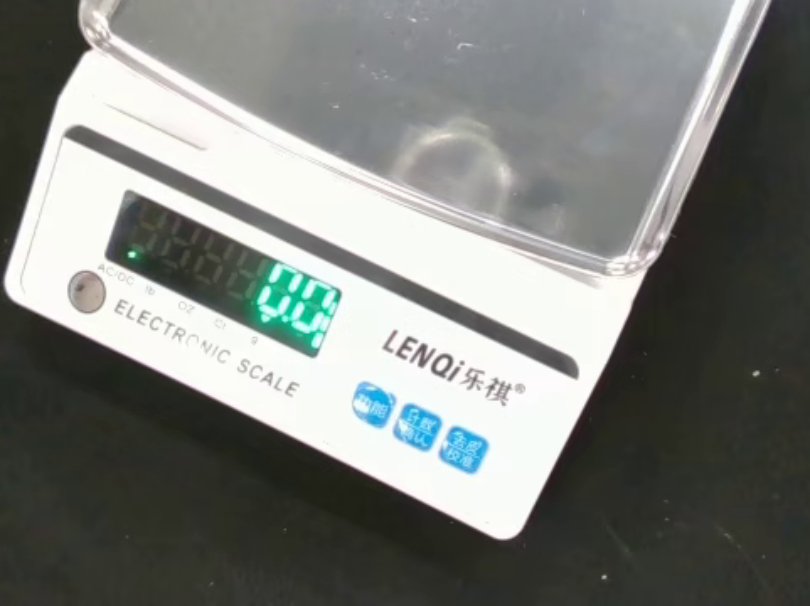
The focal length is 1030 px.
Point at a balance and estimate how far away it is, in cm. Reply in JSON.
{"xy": [391, 105], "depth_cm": 31.1}
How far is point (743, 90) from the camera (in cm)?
38.7
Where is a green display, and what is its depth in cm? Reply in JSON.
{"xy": [162, 246], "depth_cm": 33.1}
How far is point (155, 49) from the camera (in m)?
0.310
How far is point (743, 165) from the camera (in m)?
0.381
